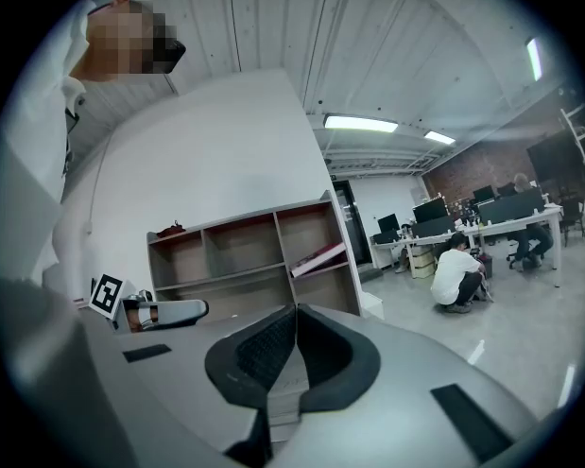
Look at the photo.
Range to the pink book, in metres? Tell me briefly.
Seen from the camera, the pink book lies at a depth of 0.52 metres.

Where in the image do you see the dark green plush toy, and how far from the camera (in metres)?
The camera can't see the dark green plush toy from here.

